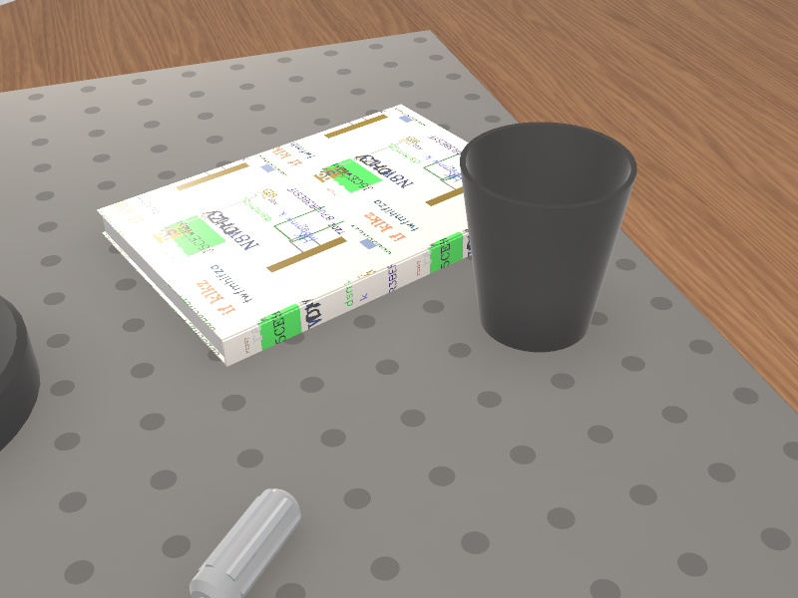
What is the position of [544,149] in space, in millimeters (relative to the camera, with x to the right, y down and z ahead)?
(77, -80, 524)

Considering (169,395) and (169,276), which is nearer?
(169,395)

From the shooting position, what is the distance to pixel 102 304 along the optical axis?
56.0 cm

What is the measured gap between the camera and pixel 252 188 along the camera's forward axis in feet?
2.051

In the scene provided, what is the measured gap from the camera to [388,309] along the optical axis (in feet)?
1.809

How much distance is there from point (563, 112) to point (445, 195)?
211.4 centimetres

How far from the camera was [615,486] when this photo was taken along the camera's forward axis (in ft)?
1.456

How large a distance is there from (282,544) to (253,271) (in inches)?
7.40

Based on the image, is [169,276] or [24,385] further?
[169,276]

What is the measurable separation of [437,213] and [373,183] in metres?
0.054

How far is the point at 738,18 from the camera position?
3.152m

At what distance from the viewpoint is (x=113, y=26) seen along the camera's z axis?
3.186 metres

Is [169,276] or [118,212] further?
[118,212]

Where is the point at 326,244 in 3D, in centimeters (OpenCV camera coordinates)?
(-4.2, -3.2, 57.3)

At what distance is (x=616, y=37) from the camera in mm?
3045

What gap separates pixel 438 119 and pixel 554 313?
0.925ft

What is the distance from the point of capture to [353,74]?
805 mm
